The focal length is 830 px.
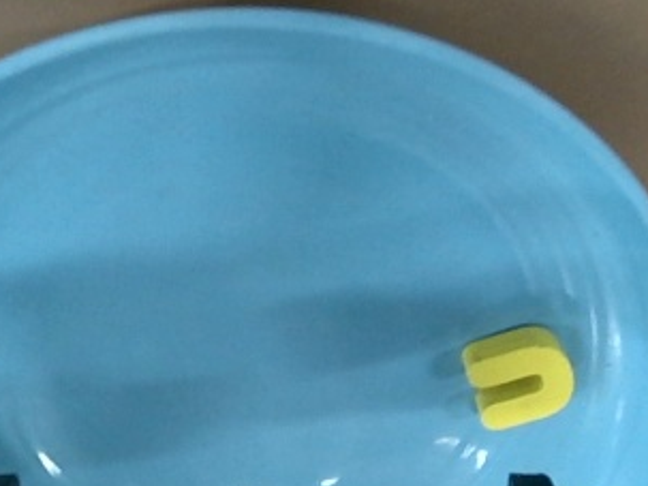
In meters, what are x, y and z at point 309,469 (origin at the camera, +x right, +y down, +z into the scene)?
(-0.004, 0.058, 0.220)

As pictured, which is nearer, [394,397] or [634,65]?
[634,65]

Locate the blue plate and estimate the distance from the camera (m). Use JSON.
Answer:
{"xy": [161, 255], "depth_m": 0.185}

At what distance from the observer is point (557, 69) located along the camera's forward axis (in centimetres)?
17.3

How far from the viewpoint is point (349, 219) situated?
184 millimetres

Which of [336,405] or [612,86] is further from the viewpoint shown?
[336,405]

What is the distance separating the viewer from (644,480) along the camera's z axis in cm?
20.2

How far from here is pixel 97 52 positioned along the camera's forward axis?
5.60 inches

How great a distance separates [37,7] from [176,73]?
30 mm

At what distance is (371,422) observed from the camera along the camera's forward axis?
0.700 ft

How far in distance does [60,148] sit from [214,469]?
3.75 inches

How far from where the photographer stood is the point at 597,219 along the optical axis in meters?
0.17

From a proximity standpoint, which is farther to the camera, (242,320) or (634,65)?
(242,320)

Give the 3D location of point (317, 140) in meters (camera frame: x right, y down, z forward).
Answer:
(-0.001, -0.022, 0.172)

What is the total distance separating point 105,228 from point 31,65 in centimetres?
5.0

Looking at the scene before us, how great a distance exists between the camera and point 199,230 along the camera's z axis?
18.2cm

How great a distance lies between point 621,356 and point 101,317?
120 mm

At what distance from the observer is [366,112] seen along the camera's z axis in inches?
6.56
